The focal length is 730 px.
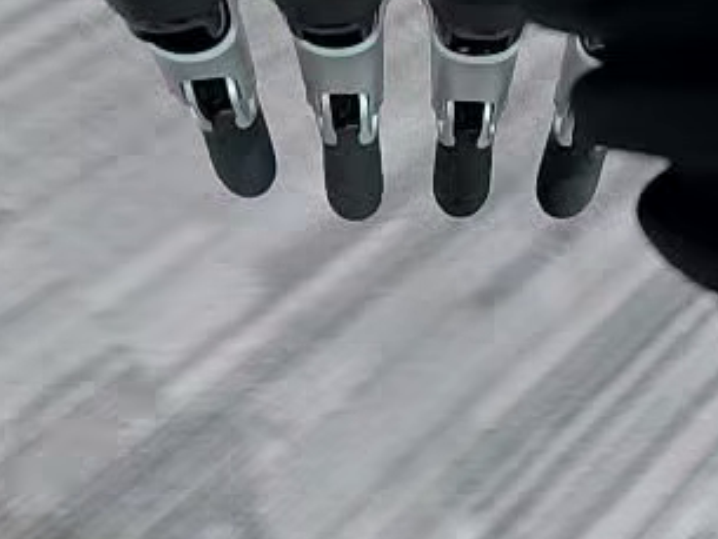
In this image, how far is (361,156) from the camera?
167 mm

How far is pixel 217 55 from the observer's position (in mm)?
130

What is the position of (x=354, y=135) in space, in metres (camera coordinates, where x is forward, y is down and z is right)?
(0.158, -0.028, -0.001)

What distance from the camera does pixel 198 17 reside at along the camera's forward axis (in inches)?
4.08

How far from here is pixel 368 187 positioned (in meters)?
0.188

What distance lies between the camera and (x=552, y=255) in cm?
57.3

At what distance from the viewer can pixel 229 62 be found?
0.136 metres

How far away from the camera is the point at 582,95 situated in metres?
0.072

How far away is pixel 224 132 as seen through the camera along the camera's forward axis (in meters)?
0.157

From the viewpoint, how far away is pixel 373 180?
0.183 m
